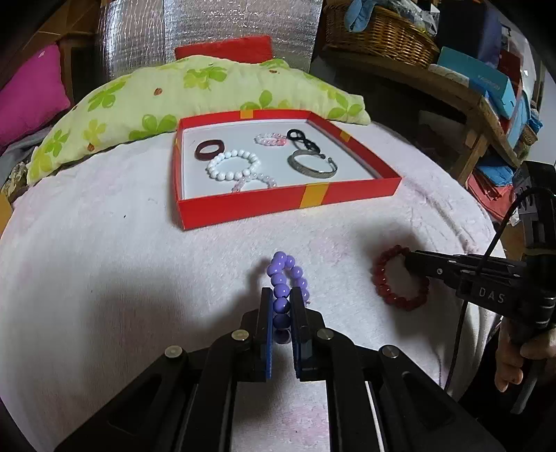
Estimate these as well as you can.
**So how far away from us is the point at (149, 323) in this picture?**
121 mm.

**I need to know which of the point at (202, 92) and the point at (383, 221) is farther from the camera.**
The point at (202, 92).

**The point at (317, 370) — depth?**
65 mm.

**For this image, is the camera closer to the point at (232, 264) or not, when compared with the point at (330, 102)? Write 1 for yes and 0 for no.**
1

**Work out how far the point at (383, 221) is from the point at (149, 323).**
242 mm.

